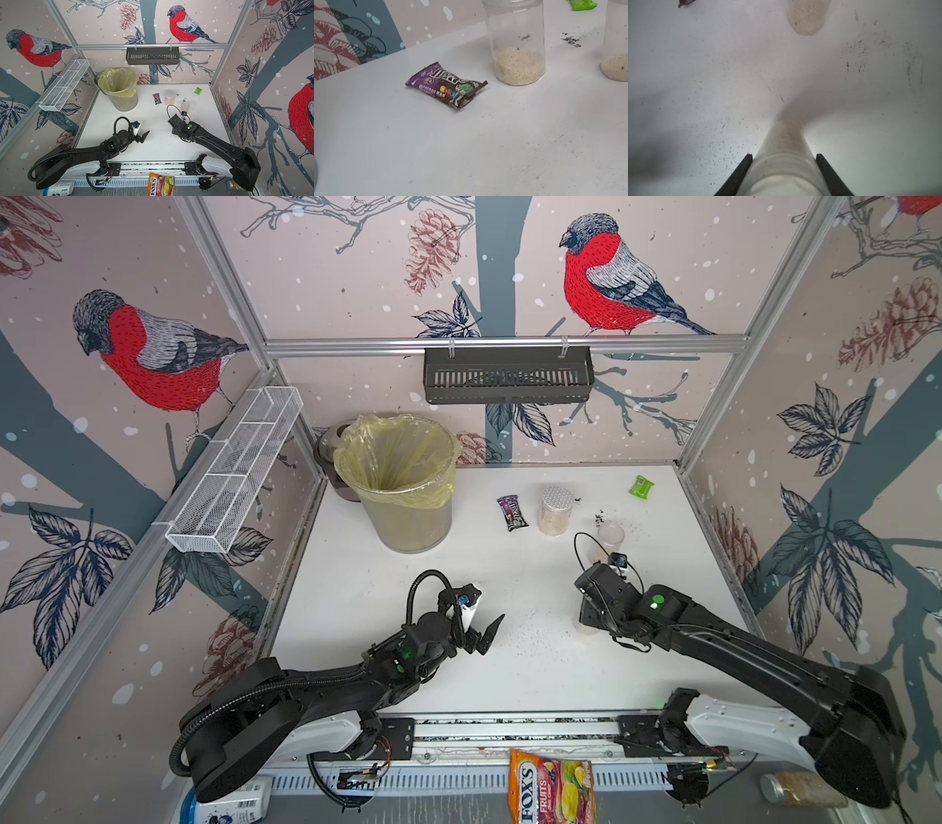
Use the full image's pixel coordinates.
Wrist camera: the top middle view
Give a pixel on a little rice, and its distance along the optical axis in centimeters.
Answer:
(518, 65), 37.3 centimeters

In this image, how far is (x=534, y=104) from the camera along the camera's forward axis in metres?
0.347

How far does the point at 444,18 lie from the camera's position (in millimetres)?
634

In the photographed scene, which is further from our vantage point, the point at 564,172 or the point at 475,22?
the point at 475,22

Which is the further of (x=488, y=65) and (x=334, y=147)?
(x=488, y=65)

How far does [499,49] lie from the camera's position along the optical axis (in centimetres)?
37.6

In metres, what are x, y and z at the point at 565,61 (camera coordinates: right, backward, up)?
(0.162, -0.421, 0.061)

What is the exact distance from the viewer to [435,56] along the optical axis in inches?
20.60

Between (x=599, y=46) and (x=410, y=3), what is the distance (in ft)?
1.276

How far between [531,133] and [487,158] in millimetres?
62

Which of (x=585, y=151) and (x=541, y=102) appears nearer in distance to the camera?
(x=585, y=151)

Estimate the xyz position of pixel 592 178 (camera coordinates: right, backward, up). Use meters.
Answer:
(0.121, -0.230, -0.076)

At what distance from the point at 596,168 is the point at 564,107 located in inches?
4.23

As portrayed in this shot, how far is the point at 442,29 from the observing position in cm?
63.8

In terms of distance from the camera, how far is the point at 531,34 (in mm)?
352

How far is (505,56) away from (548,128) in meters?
0.123

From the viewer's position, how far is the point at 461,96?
36.6cm

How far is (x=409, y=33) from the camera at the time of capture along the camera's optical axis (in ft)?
2.011
